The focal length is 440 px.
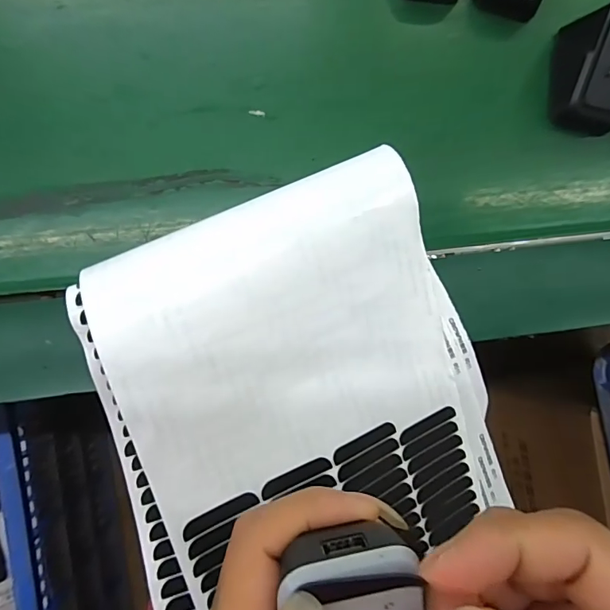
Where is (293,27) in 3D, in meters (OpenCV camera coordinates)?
(-0.008, -0.172, 0.263)

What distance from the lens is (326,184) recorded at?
22.1 centimetres

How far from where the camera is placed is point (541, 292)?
269 millimetres

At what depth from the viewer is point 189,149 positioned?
0.824 ft

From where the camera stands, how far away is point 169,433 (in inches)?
7.75

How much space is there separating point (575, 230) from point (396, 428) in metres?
0.166

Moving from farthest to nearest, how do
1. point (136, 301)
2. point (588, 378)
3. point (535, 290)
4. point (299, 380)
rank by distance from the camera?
point (588, 378), point (535, 290), point (299, 380), point (136, 301)

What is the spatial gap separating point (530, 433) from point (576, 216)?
58.3 centimetres

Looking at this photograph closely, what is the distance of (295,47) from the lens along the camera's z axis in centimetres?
26.2

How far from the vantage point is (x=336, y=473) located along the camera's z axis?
22.9 centimetres

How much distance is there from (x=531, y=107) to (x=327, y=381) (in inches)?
8.61

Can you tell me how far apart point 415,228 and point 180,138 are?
14.4 centimetres

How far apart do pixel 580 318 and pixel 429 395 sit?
10.5 centimetres

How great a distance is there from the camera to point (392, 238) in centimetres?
22.4

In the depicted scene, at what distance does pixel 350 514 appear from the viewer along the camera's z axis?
14.9 cm

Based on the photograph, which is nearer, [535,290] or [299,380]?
[299,380]

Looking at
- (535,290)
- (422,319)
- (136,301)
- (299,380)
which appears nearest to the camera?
(136,301)

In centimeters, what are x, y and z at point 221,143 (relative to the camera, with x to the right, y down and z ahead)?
(-5.0, -9.6, 25.3)

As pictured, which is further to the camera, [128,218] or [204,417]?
[128,218]

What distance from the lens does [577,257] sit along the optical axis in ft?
0.902

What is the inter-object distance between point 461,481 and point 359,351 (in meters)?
0.107

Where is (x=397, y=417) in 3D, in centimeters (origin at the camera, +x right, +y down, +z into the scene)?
(4.8, 6.0, 24.2)
